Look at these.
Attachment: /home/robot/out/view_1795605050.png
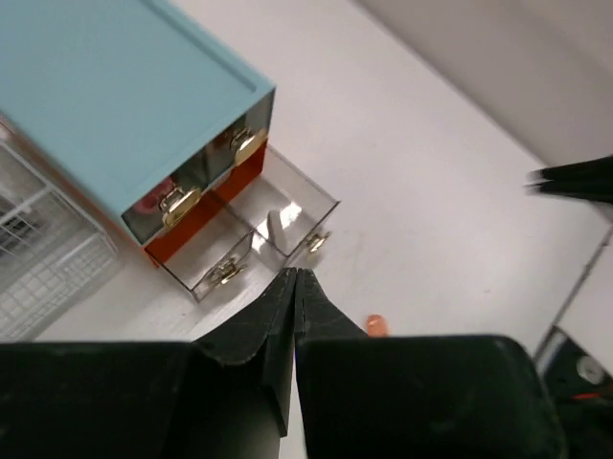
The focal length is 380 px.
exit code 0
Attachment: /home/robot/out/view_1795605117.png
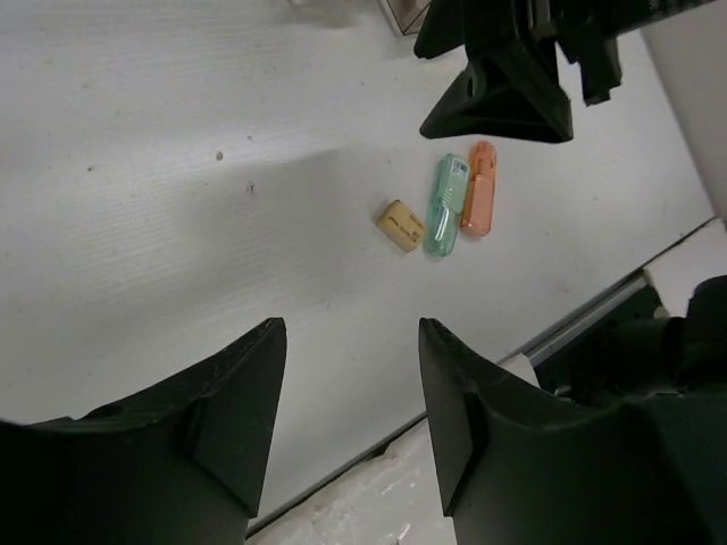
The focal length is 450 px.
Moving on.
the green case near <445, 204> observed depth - 33.7 cm
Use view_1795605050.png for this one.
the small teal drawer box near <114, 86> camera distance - 28.6 cm
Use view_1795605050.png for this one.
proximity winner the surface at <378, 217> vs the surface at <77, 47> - The surface at <77, 47>
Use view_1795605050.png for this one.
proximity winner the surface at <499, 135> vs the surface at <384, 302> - The surface at <384, 302>
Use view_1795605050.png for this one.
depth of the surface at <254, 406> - 5.9 cm
